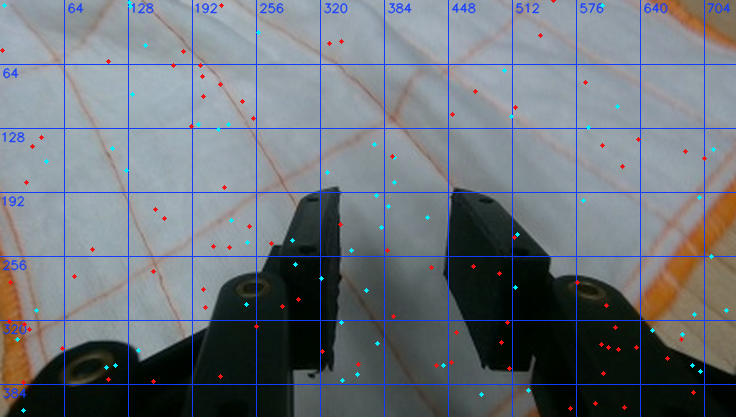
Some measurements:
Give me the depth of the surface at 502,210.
roughly 0.090 m
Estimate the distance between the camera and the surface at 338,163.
roughly 0.138 m
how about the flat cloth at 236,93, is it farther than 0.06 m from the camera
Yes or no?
yes
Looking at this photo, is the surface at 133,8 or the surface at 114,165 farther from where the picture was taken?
the surface at 133,8
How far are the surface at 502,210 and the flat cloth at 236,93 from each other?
roughly 0.108 m
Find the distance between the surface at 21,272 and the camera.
roughly 0.120 m
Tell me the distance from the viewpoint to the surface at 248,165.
roughly 0.138 m
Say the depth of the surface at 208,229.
roughly 0.127 m
